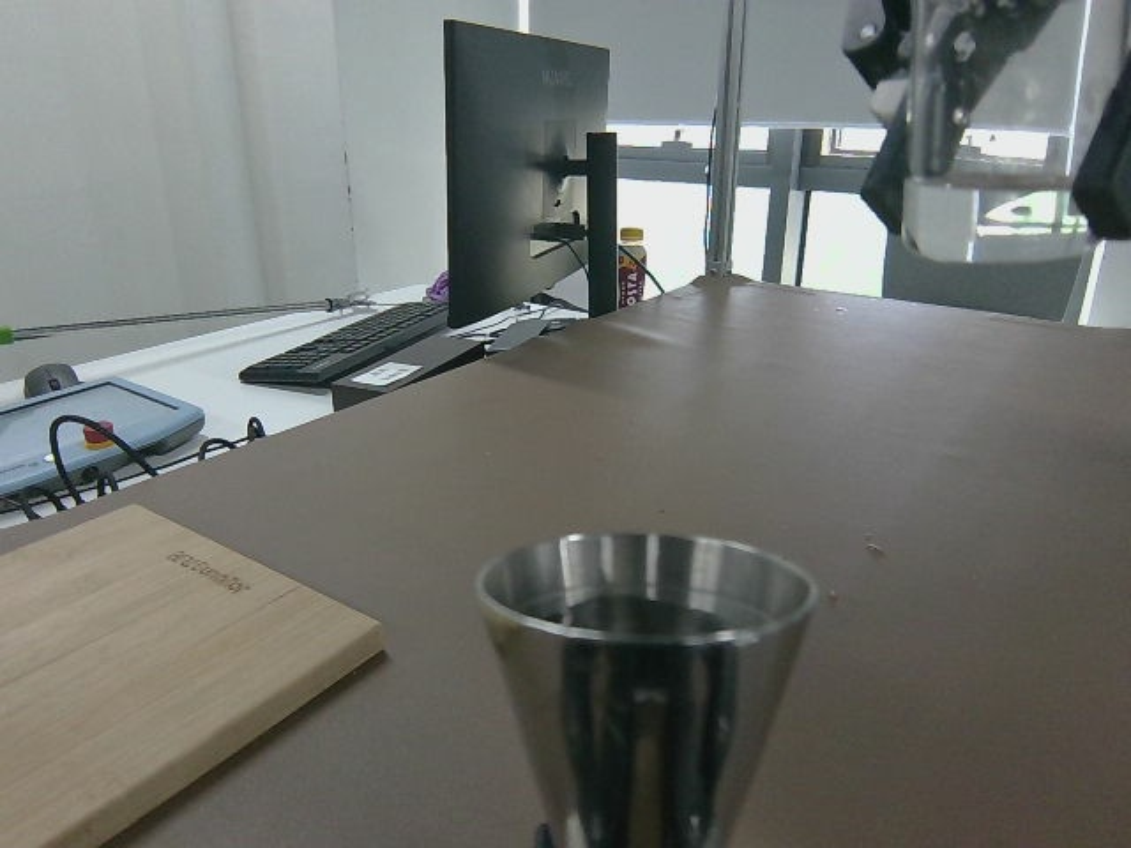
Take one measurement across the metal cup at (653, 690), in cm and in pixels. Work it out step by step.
True span ≈ 3.6 cm
Edges: (509, 690), (781, 690)
Apparent span = 781 − 509 = 272 px
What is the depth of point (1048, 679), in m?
0.416
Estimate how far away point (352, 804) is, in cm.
34.2
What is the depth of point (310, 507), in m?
0.589
